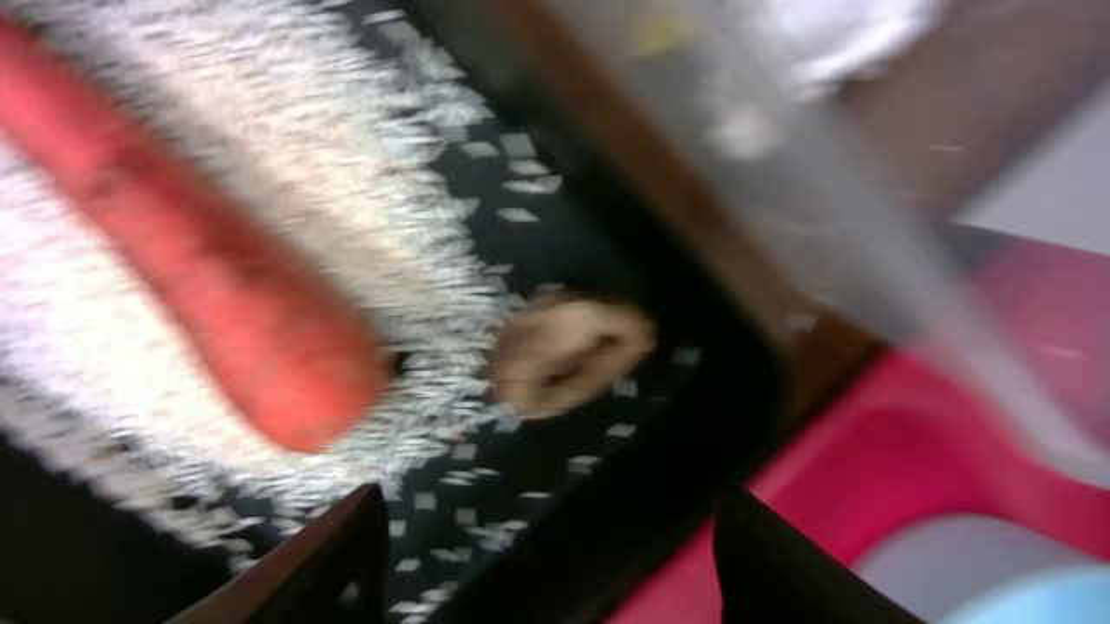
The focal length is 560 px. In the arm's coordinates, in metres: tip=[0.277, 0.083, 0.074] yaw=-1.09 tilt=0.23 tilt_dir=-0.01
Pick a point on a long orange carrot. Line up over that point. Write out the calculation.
Long orange carrot: at (287, 347)
Where the gripper would land: (529, 391)
Offset right in the image ≈ -0.057 m
Offset up in the image ≈ 0.016 m
Image right, in the arm's axes = (cos(yaw), sin(yaw)) = (cos(-1.09), sin(-1.09)) = (0.462, -0.887)
Image up, in the arm's axes = (-sin(yaw), cos(yaw)) = (0.887, 0.462)
Move = offset right * image right + offset up * image up = -0.057 * (0.462, -0.887) + 0.016 * (0.887, 0.462) = (-0.012, 0.058) m
Target = tip + move = (0.277, 0.083) + (-0.012, 0.058) = (0.265, 0.141) m
Distance to move = sqrt((-0.012)^2 + 0.058^2) = 0.059 m
Lined up before moving (within 0.02 m)? 0.059 >= 0.02, so no
